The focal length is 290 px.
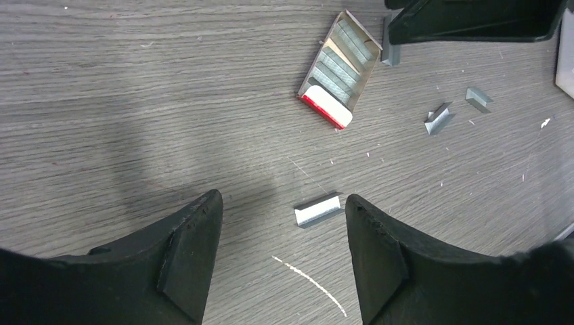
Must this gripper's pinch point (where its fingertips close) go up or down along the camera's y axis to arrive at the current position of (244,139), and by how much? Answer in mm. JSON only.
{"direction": "up", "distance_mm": 32}

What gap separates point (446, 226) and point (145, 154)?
25.7cm

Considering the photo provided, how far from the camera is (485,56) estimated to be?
0.983ft

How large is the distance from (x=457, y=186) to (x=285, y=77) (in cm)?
20.2

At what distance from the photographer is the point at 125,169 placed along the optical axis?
0.459 ft

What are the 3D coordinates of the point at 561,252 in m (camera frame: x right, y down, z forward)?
(0.034, 0.011, 0.036)

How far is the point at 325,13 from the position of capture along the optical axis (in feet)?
0.65

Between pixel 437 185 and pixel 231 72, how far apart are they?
0.20m

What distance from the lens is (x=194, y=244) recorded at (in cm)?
10.5

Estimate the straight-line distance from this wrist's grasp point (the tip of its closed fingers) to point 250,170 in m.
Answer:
0.03

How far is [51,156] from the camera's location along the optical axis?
126mm

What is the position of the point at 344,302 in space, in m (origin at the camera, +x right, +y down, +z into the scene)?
(0.041, 0.098, 0.207)

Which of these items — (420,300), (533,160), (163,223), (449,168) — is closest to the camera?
(420,300)

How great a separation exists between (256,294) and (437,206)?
0.18 meters

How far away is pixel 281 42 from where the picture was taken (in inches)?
7.14

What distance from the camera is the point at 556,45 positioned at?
38.4 centimetres

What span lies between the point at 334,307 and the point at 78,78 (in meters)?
0.20

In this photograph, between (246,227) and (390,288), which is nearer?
(390,288)

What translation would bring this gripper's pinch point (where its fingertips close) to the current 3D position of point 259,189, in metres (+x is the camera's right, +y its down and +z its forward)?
(-0.014, -0.003, 0.025)

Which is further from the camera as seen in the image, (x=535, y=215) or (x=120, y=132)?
(x=535, y=215)

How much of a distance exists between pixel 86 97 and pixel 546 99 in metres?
0.49

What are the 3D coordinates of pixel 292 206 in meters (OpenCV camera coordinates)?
(0.003, 0.026, 0.186)

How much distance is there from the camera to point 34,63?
0.403ft

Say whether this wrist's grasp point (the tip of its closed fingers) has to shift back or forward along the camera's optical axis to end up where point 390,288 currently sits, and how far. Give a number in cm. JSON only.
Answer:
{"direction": "back", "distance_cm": 6.4}

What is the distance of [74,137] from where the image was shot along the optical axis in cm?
13.0

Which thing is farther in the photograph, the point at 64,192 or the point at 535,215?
the point at 535,215

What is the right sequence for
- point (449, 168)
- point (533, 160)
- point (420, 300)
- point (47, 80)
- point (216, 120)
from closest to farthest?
point (420, 300)
point (47, 80)
point (216, 120)
point (449, 168)
point (533, 160)
